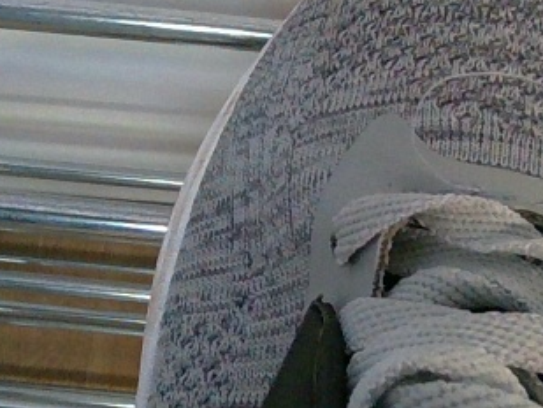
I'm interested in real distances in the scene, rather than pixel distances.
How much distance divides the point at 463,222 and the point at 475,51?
43 millimetres

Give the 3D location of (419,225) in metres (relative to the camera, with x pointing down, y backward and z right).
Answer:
(0.003, -0.085, 0.018)

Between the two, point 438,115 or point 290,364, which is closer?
point 290,364

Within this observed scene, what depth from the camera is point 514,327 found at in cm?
7.0

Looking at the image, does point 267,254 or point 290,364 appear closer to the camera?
point 290,364

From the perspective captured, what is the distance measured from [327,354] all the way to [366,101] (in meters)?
0.054

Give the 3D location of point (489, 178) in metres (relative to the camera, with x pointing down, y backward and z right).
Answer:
(-0.004, -0.101, 0.031)

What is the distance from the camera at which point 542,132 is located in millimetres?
106

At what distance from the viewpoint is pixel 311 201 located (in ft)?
0.370

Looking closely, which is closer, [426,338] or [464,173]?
[426,338]

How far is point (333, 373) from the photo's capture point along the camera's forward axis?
0.072 m

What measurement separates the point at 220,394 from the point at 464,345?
48mm

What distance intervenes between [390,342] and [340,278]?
0.023 meters

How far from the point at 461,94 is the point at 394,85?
11 millimetres

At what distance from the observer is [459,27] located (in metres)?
0.117

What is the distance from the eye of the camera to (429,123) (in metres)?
0.108

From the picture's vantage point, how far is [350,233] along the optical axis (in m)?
0.092

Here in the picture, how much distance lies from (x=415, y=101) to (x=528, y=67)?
0.019 meters

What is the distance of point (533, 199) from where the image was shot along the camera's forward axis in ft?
0.319

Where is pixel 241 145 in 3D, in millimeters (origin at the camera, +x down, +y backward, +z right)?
(-11, -126, -5)

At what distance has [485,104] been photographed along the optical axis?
0.355 feet
